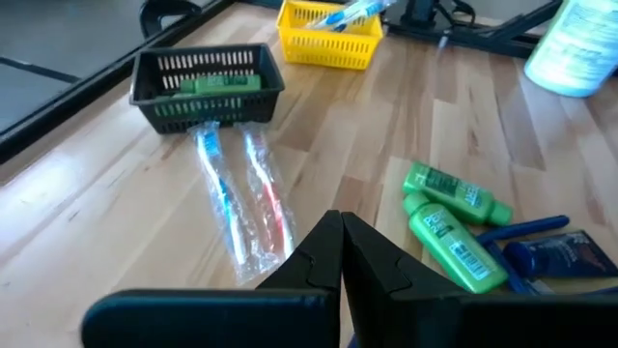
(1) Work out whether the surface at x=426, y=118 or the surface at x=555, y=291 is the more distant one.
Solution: the surface at x=426, y=118
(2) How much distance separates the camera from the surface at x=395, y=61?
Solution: ~51.6 cm
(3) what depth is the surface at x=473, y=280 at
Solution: ~23.2 cm
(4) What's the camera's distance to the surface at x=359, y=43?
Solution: ~44.6 cm
